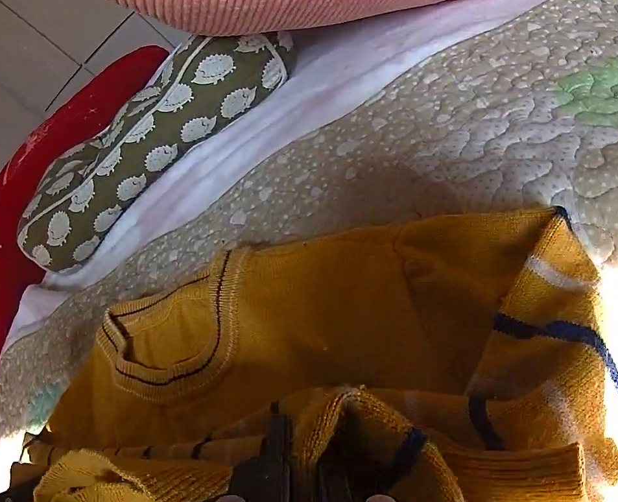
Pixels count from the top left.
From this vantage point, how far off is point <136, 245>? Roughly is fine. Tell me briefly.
38 centimetres or so.

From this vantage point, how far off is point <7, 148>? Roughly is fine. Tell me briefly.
156 centimetres or so.

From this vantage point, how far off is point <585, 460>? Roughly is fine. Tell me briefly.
8 centimetres or so.

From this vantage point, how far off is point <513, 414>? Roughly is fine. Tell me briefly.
9 centimetres or so.

